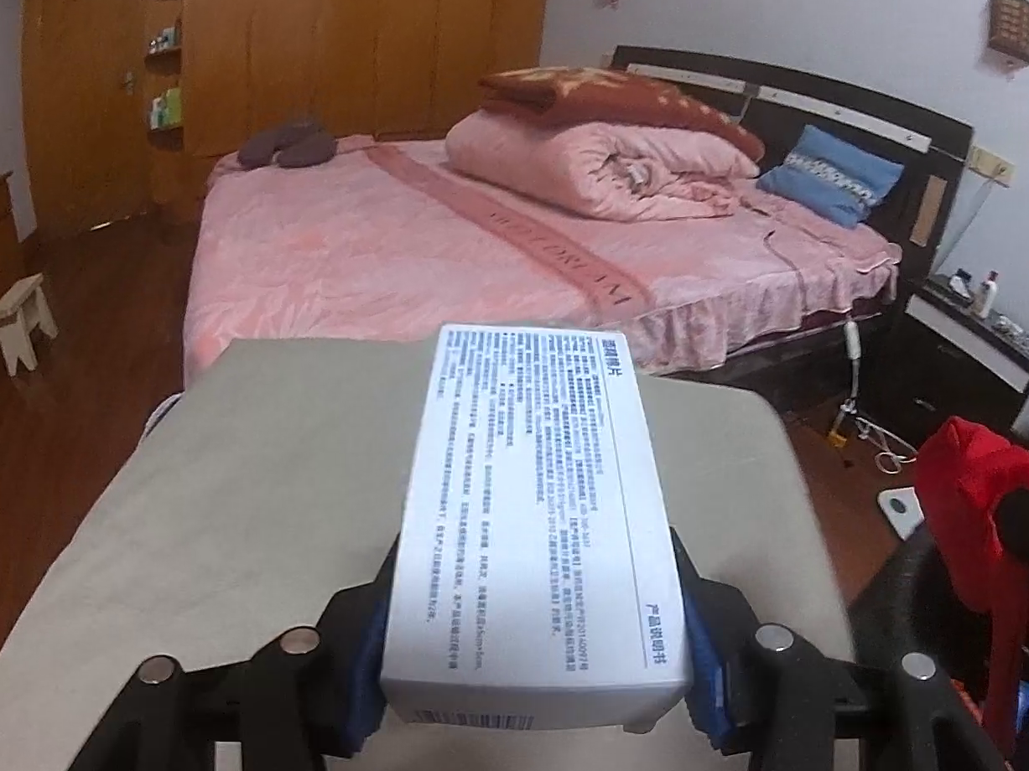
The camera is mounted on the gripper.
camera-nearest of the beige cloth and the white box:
The white box.
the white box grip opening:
5.4 cm.
